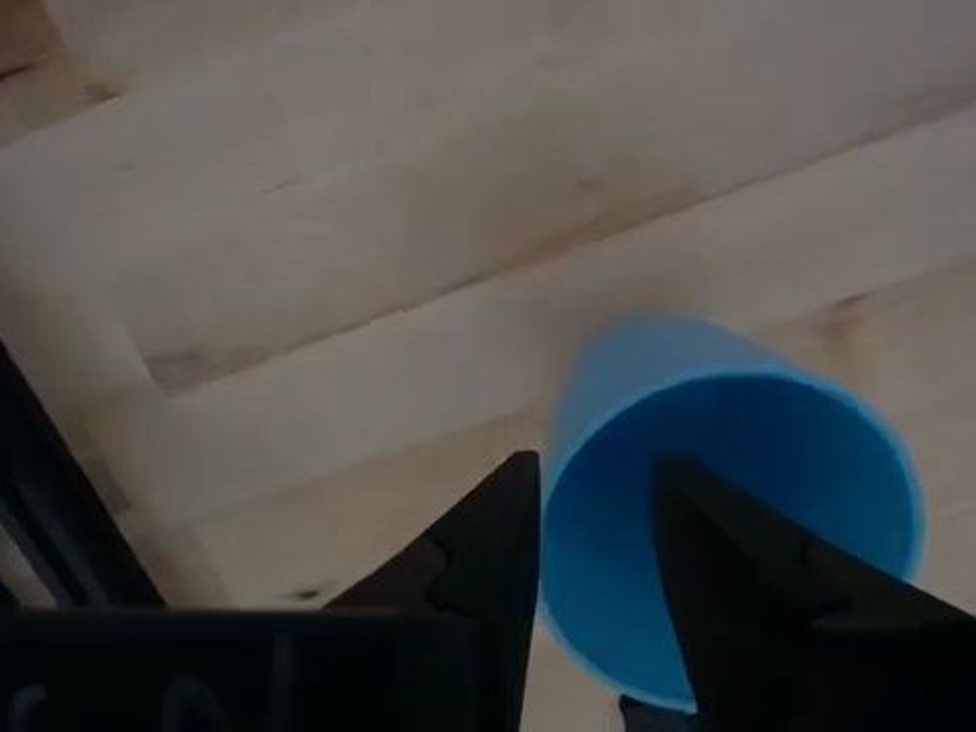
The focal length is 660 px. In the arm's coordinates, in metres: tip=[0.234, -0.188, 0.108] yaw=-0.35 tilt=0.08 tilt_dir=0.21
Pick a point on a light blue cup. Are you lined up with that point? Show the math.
Light blue cup: pixel (791, 458)
Going straight down, the gripper lands at: (542, 318)
Offset right in the picture ≈ 0.059 m
Offset up in the picture ≈ -0.022 m
Picture right, in the arm's axes = (cos(yaw), sin(yaw)) = (cos(-0.35), sin(-0.35)) = (0.939, -0.343)
Picture up, in the arm's axes = (-sin(yaw), cos(yaw)) = (0.343, 0.939)
Move = offset right × picture right + offset up × picture up = 0.059 × (0.939, -0.343) + (-0.022) × (0.343, 0.939) = (0.048, -0.041) m
New position = tip + move = (0.234, -0.188) + (0.048, -0.041) = (0.282, -0.229) m
Distance to move = √(0.048² + (-0.041)²) = 0.063 m
Lined up (within 0.02 m)? 0.063 ≥ 0.02, so no
